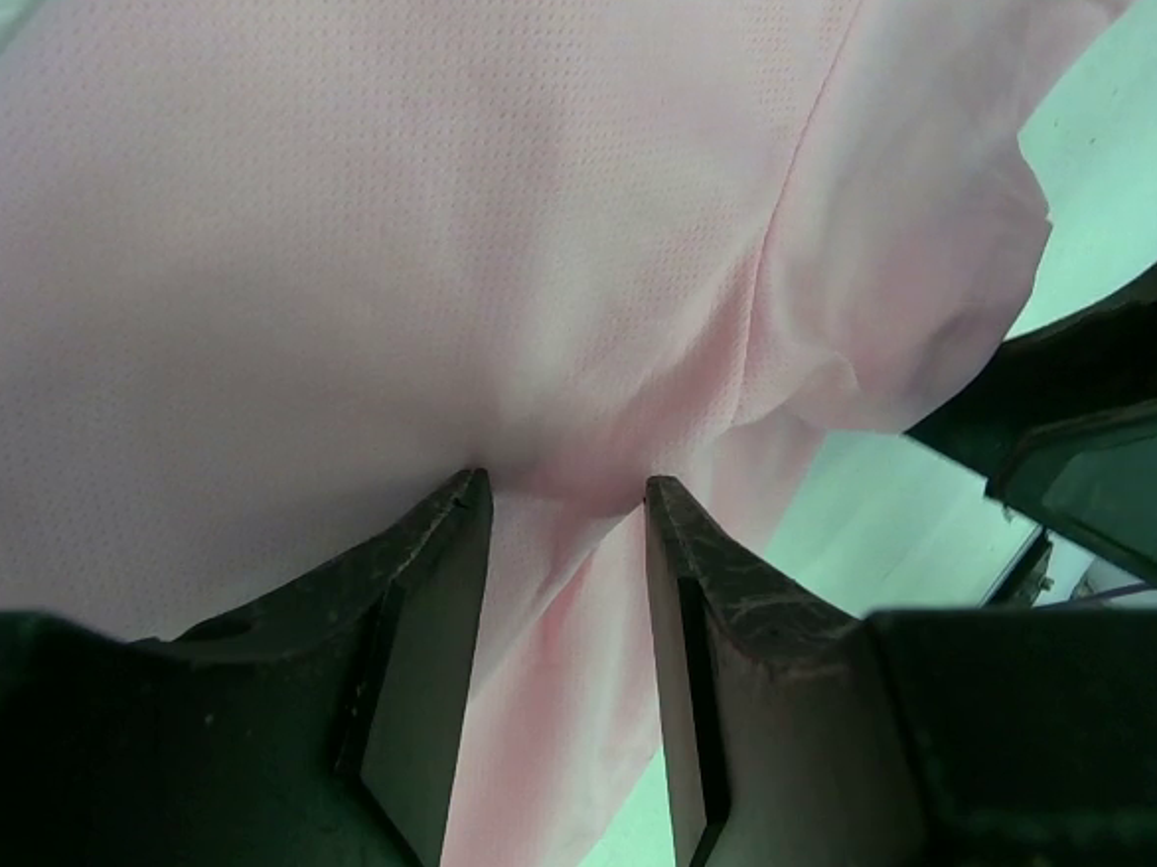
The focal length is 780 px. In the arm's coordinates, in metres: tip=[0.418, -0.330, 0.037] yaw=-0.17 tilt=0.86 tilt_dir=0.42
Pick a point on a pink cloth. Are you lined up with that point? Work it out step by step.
Pink cloth: pixel (358, 210)
Going straight down, the gripper lands at: (535, 475)
Error right in the picture ≈ -0.032 m
Error up in the picture ≈ 0.057 m
Picture right, in the arm's axes = (cos(yaw), sin(yaw)) = (cos(-0.17), sin(-0.17)) = (0.986, -0.169)
Picture up, in the arm's axes = (-sin(yaw), cos(yaw)) = (0.169, 0.986)
Move = error right * picture right + error up * picture up = -0.032 * (0.986, -0.169) + 0.057 * (0.169, 0.986) = (-0.022, 0.062) m
Target = tip + move = (0.418, -0.330) + (-0.022, 0.062) = (0.396, -0.268) m
Length of the move = sqrt((-0.022)^2 + 0.062^2) = 0.066 m
Lined up (within 0.02 m)? 0.066 >= 0.02, so no
